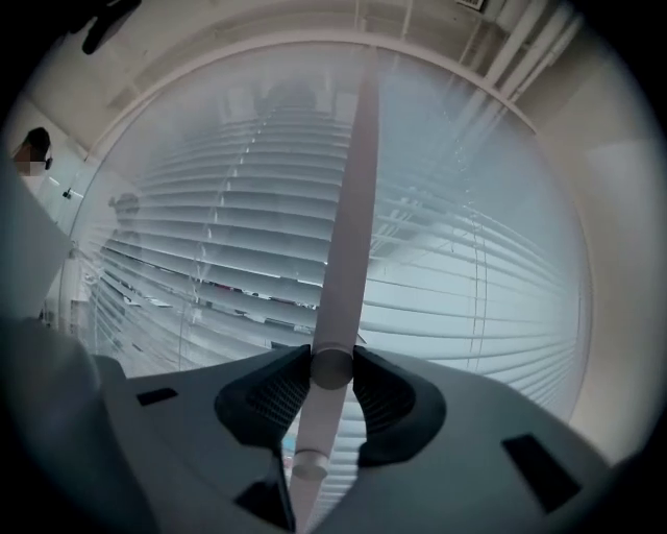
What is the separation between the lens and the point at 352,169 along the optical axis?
13.9cm

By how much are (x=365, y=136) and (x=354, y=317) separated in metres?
0.196

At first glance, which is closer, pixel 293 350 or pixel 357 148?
pixel 293 350

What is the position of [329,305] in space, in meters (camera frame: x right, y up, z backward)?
(-0.003, -0.028, -0.114)

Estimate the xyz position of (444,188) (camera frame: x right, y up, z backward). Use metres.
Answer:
(0.151, 0.108, -0.175)

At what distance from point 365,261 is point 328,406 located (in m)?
0.118

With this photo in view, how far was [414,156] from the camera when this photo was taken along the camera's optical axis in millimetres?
177

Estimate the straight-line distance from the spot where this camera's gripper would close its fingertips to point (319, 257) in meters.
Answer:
0.082

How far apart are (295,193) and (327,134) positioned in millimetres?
112

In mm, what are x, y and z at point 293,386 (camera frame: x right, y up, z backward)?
(-24, -71, -80)

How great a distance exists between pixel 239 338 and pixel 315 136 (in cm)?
27.3

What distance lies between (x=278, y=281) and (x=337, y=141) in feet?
0.652

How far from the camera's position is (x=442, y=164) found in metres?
0.179

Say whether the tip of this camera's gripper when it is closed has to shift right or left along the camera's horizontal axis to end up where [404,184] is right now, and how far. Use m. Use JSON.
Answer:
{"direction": "right", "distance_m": 0.096}

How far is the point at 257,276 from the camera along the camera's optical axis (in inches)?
5.96

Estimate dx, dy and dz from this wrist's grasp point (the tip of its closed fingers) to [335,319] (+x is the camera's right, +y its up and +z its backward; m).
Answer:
(0.008, 0.015, -0.005)

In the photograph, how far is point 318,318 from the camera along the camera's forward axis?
111 mm

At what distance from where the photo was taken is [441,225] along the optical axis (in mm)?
168

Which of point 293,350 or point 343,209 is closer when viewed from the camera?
point 293,350

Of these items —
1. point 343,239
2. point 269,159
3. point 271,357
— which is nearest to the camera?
point 271,357

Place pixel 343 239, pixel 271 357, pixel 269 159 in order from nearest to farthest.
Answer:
pixel 271 357
pixel 343 239
pixel 269 159

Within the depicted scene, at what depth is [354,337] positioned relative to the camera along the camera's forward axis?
113mm

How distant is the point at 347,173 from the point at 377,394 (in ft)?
0.574

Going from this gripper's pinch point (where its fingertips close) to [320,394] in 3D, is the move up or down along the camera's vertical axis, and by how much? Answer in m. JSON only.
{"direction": "down", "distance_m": 0.042}

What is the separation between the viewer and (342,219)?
0.420ft

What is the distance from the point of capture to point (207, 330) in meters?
0.139

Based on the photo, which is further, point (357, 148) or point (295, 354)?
point (357, 148)
